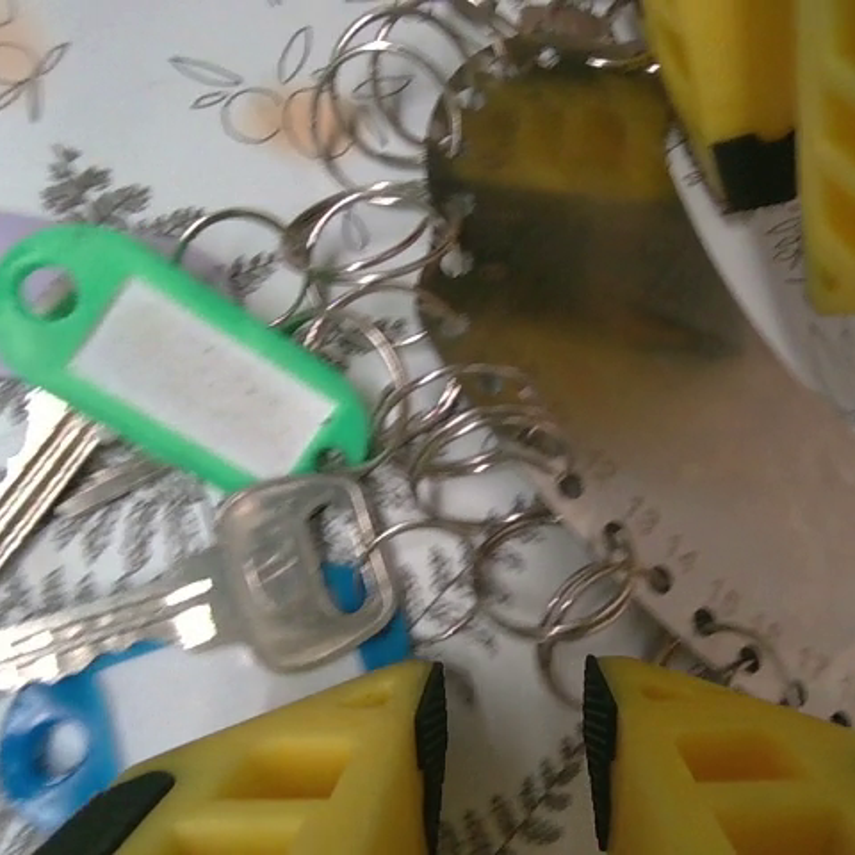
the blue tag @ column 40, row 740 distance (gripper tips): 5.9 centimeters.
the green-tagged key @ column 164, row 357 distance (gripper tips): 6.4 centimeters.
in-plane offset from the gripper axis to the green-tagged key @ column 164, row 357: Left 4.5 centimeters, then up 4.2 centimeters.
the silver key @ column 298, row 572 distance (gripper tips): 3.4 centimeters.
